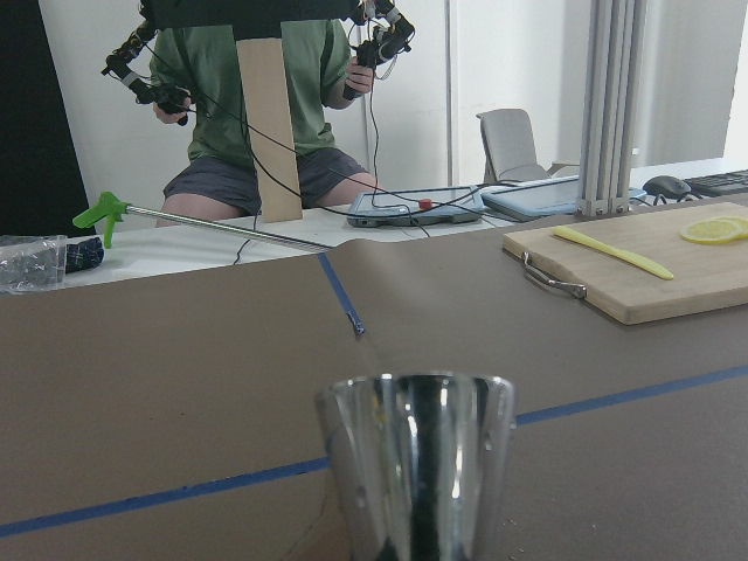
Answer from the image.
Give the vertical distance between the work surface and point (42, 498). 0 mm.
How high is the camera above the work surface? 214 mm.
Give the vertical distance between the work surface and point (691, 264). 16 mm.
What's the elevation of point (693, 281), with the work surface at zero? 16 mm.
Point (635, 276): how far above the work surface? 17 mm.
